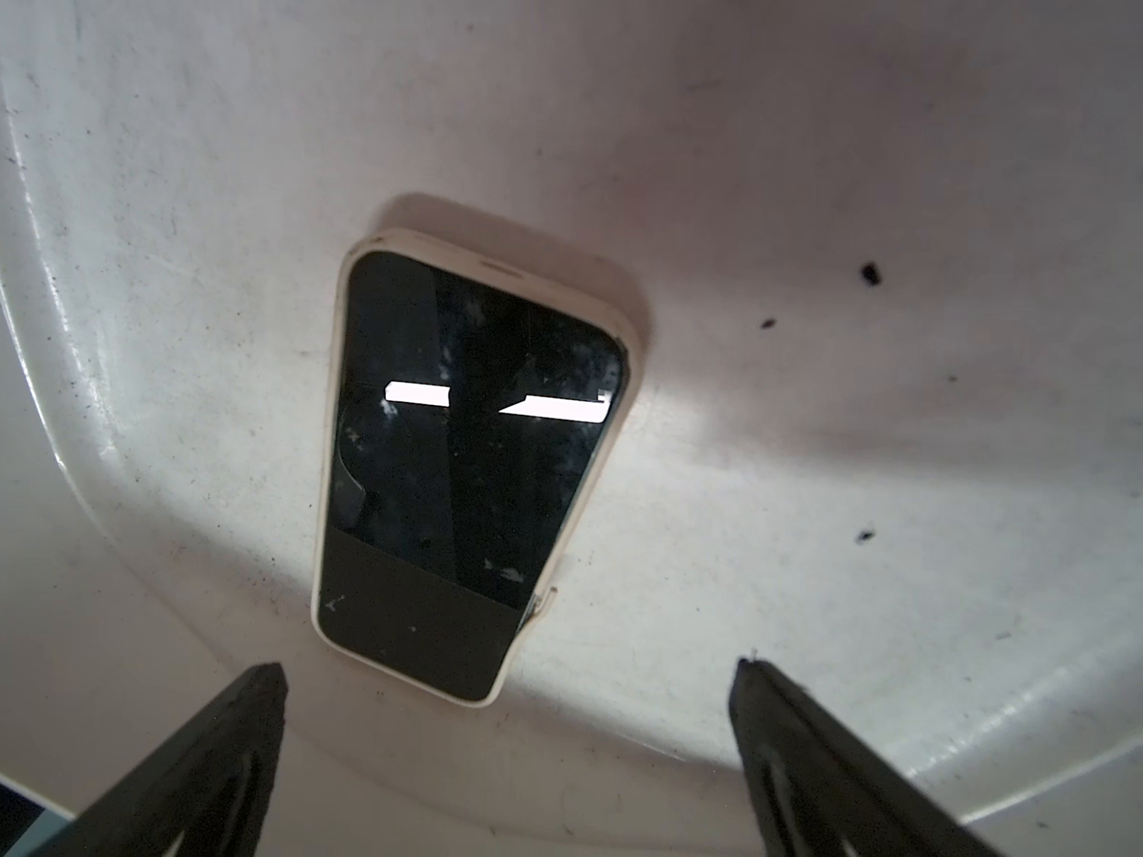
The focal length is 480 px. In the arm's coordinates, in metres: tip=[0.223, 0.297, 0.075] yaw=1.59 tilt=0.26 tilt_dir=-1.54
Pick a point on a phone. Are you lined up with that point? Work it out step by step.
Phone: pixel (478, 361)
Where the gripper would land: (549, 528)
Gap right in the image ≈ -0.020 m
Gap up in the image ≈ 0.045 m
Image right, in the arm's axes = (cos(yaw), sin(yaw)) = (cos(1.59), sin(1.59)) = (-0.019, 1.000)
Image up, in the arm's axes = (-sin(yaw), cos(yaw)) = (-1.000, -0.019)
Move = gap right · image right + gap up · image up = -0.020 · (-0.019, 1.000) + 0.045 · (-1.000, -0.019) = (-0.045, -0.021) m
Goal = tip + move = (0.223, 0.297) + (-0.045, -0.021) = (0.178, 0.276) m
Length of the move = √((-0.045)² + (-0.021)²) = 0.050 m
Lined up (within 0.02 m)? 0.050 ≥ 0.02, so no
